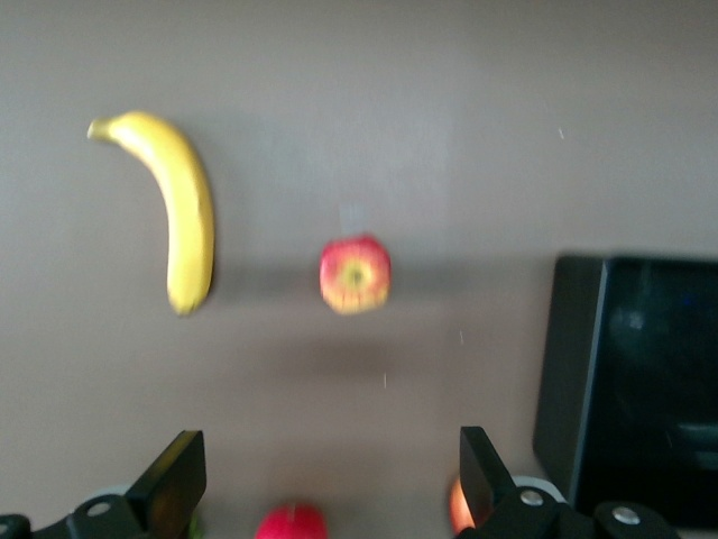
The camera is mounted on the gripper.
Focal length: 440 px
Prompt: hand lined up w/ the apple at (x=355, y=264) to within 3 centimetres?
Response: Nope

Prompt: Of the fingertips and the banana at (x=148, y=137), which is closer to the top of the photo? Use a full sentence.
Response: The banana at (x=148, y=137) is nearer the top of the photo than the fingertips.

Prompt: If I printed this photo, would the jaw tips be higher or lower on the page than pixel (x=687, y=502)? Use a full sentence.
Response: In the photo, the jaw tips appear higher than pixel (x=687, y=502).

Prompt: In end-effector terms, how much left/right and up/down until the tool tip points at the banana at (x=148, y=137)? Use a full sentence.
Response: The end effector points straight at the banana at (x=148, y=137) after shifting 17.5 centimetres to the left and 16.1 centimetres up.

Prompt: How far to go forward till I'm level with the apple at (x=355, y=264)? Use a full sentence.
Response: Measured along the approach axis, the fingertips are short of the apple at (x=355, y=264) by 20.5 centimetres.

